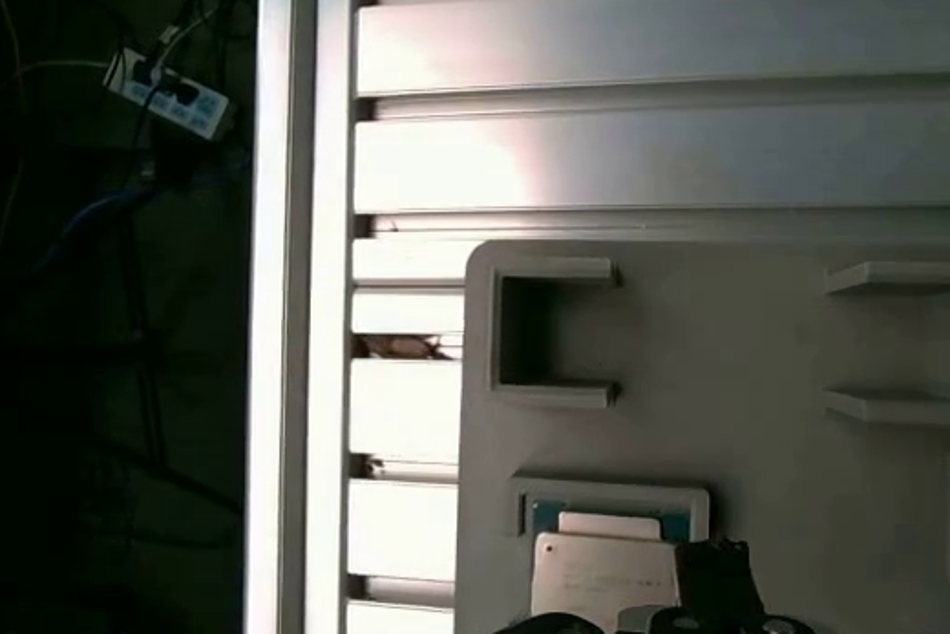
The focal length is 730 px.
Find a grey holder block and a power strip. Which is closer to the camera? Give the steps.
Grey holder block: pixel (939, 349), depth: about 19.1 cm
Power strip: pixel (205, 112), depth: about 106.8 cm
Depths: 19.1 < 106.8
Closer to the camera: grey holder block
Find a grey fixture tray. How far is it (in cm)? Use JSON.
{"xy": [804, 382], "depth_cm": 20.1}
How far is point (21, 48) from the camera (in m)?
1.186
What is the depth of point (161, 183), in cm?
109.3
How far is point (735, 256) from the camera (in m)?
0.208
